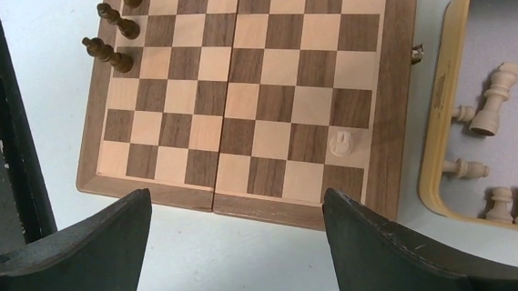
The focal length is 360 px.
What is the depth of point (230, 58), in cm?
30.6
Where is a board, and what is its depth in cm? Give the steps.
Pixel: (272, 47)
Endpoints: (135, 62), (407, 86)
Size in the image = √((407 − 135)² + (86 − 62)²) = 273 px
Actual size ≈ 23.5 cm
Depth = focal length × actual size / size in the image = 360 × 23.5 / 273 = 31.0 cm
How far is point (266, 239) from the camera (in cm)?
31.0
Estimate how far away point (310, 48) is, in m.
0.288
